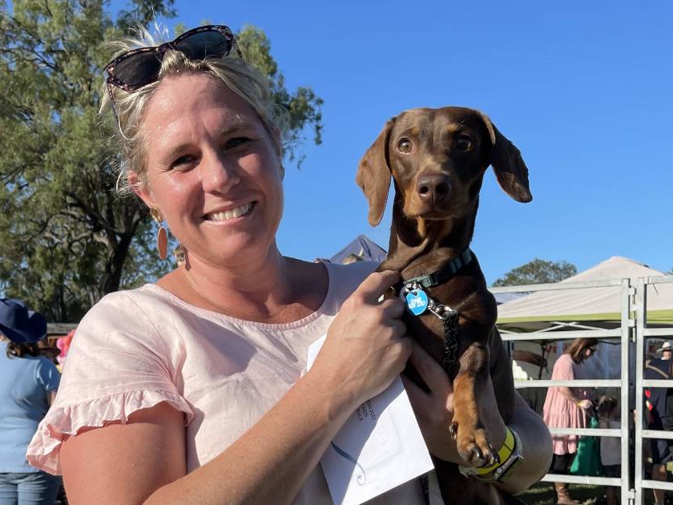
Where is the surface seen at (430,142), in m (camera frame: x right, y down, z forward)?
(0.27, -0.32, 2.33)

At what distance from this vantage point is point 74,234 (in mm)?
24375

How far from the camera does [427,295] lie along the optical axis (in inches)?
79.9

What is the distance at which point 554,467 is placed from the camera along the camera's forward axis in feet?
29.3

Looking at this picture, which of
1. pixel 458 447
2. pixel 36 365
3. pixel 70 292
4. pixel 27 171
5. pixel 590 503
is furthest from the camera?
pixel 70 292

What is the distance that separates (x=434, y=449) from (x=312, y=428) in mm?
586

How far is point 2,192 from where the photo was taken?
74.4 feet

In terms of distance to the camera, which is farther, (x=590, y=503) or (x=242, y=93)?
(x=590, y=503)

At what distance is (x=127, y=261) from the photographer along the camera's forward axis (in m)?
30.8

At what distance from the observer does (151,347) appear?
1688 millimetres

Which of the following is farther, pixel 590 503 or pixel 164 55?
pixel 590 503

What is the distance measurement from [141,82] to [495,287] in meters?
5.23

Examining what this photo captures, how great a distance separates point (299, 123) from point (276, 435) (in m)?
22.9

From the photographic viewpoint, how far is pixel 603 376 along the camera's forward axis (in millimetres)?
9815

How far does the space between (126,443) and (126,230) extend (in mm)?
22996

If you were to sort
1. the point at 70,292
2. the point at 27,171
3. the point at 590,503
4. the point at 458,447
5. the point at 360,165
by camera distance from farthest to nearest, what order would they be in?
the point at 70,292, the point at 27,171, the point at 590,503, the point at 360,165, the point at 458,447

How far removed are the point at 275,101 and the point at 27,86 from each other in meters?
22.3

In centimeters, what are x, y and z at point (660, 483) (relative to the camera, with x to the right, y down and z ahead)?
(245, 175, 603)

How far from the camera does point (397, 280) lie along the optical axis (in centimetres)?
206

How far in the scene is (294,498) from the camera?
160 centimetres

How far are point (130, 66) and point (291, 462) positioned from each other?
3.32ft

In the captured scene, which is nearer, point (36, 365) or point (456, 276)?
point (456, 276)

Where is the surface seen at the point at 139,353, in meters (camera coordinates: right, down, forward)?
(-0.40, 0.20, 1.67)
